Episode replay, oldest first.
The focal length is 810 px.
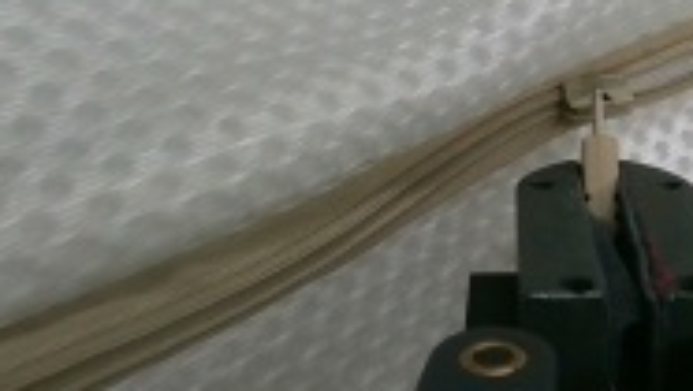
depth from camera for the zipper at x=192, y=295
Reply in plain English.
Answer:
From the viewpoint of this photo, the zipper at x=192, y=295 is 106 millimetres away.
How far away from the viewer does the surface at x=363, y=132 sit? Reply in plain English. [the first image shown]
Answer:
The surface at x=363, y=132 sits 118 millimetres from the camera.
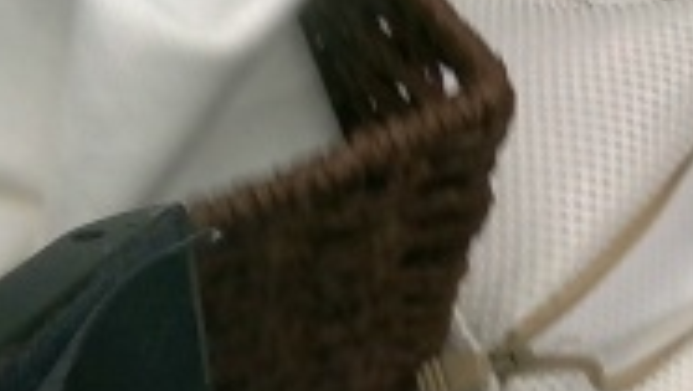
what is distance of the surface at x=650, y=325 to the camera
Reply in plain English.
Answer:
From where the picture was taken, the surface at x=650, y=325 is about 242 millimetres away.
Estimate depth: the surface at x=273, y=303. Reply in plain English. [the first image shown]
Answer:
The image puts the surface at x=273, y=303 at a depth of 111 millimetres.
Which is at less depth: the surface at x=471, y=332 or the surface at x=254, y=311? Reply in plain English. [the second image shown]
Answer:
Between the surface at x=471, y=332 and the surface at x=254, y=311, the one more in the foreground is the surface at x=254, y=311.
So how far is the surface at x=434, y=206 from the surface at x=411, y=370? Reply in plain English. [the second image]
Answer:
The distance of the surface at x=434, y=206 from the surface at x=411, y=370 is about 74 millimetres.
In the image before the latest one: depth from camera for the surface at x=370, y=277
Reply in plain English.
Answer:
The camera sees the surface at x=370, y=277 at a depth of 118 millimetres.
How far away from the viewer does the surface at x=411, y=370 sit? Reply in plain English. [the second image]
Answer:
The camera depth at the surface at x=411, y=370 is 212 millimetres.
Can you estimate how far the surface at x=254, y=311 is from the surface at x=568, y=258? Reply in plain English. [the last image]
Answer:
The estimated distance from the surface at x=254, y=311 to the surface at x=568, y=258 is 107 millimetres.
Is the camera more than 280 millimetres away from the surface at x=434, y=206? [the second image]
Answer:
no
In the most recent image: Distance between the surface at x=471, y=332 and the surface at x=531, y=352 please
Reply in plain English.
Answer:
The straight-line distance between the surface at x=471, y=332 and the surface at x=531, y=352 is 20 millimetres.
